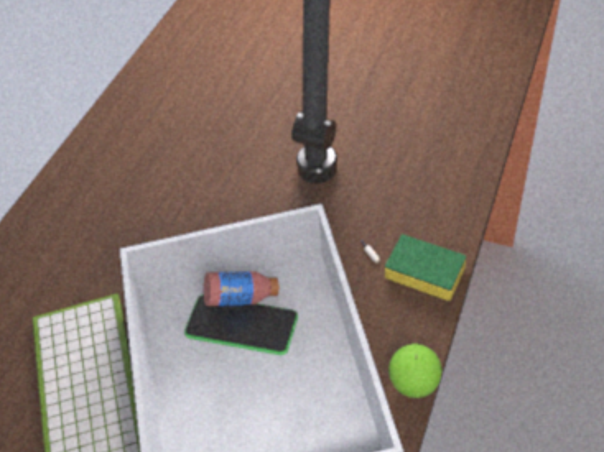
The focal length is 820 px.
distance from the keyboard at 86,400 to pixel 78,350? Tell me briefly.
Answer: Approximately 8cm.
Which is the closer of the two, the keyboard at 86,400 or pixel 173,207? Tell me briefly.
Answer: Going with the keyboard at 86,400.
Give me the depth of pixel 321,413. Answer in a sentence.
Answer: The depth is 114cm.
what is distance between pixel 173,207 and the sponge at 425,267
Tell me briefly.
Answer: Around 44cm, point to point.
